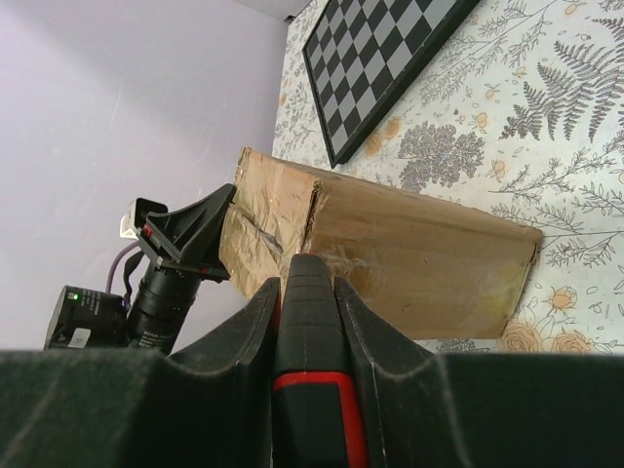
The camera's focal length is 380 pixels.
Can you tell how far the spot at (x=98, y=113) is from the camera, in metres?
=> The spot at (x=98, y=113) sits about 0.738 metres away.
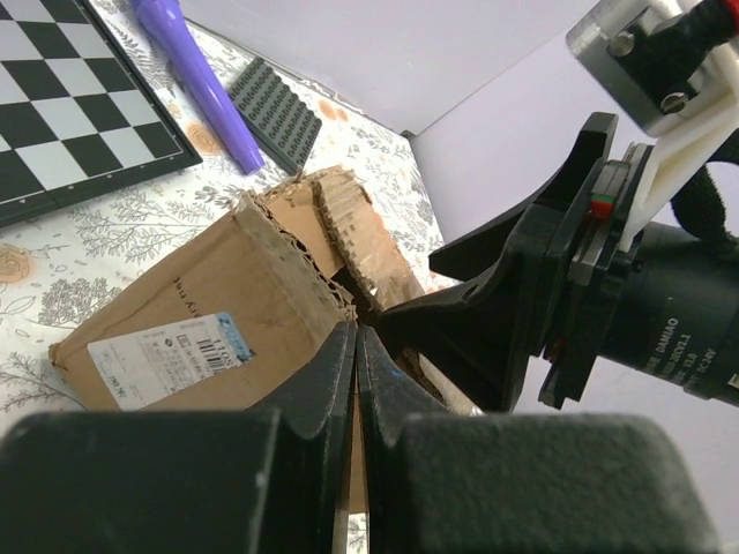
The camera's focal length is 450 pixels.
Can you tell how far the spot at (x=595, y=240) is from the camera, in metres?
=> The spot at (x=595, y=240) sits about 0.142 metres away.
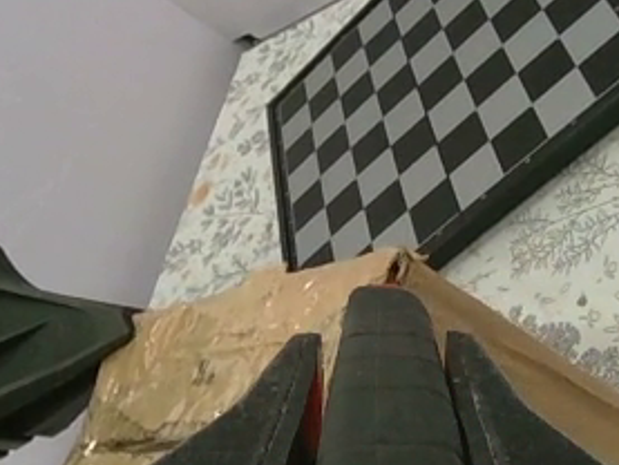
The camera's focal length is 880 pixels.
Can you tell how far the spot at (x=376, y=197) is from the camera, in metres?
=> The spot at (x=376, y=197) sits about 0.617 metres away.
